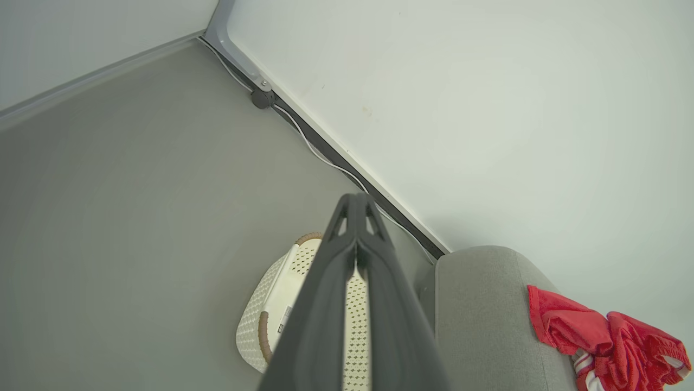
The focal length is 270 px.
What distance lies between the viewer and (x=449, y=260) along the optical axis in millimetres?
714

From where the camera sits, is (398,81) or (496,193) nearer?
(398,81)

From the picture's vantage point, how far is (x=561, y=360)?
1.511 feet

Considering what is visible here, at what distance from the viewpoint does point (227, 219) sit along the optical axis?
49.4cm

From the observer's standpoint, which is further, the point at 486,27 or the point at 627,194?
the point at 627,194

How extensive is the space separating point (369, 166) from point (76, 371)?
2.232 ft

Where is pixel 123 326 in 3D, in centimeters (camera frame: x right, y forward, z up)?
(-29.8, 33.6, -18.4)

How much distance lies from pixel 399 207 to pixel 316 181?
0.286 m

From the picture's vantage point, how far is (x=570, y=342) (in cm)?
46.7

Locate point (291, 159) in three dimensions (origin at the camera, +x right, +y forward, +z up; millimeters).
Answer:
(-140, 671, 73)

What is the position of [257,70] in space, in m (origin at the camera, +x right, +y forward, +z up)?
(-0.215, 0.633, 0.284)

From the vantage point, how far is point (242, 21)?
22.88 inches

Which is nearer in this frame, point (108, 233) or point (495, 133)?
point (108, 233)

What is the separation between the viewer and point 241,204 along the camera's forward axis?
0.525m

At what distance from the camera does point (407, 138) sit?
2.223 ft

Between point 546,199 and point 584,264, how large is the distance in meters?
0.299

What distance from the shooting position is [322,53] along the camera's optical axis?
1.937 feet

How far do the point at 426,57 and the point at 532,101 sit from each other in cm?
23.9

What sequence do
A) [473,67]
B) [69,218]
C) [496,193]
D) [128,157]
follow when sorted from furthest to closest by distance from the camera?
1. [496,193]
2. [473,67]
3. [128,157]
4. [69,218]

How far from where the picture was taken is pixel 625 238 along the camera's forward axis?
0.672 metres

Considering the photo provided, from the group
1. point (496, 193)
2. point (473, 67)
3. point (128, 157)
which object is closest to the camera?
point (128, 157)

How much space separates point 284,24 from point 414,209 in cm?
61.3

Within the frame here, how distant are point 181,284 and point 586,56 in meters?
0.802
